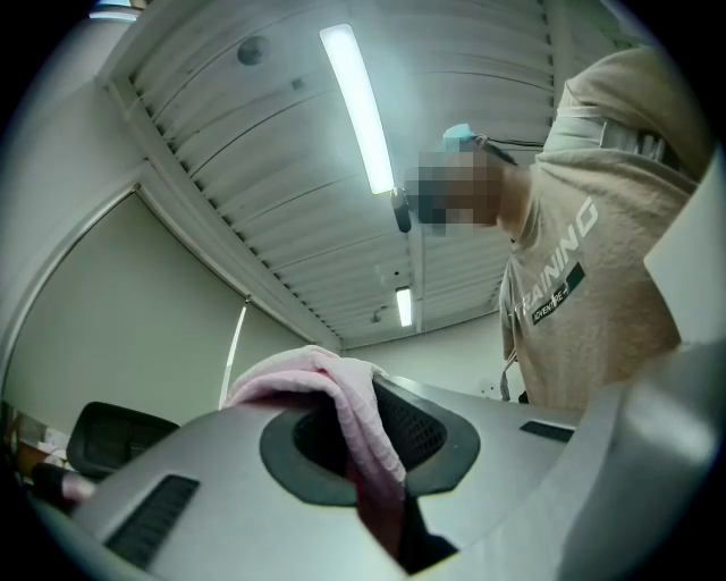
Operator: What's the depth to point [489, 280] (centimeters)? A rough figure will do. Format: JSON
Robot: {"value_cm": 302}
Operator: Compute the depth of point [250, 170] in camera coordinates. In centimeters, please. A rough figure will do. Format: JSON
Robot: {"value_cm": 118}
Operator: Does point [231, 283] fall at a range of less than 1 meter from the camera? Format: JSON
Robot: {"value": false}
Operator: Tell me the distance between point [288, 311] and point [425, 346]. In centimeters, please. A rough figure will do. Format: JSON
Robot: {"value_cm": 302}
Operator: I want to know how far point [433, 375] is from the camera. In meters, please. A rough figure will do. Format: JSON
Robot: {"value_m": 3.32}
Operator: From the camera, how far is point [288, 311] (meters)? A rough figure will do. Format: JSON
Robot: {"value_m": 2.49}
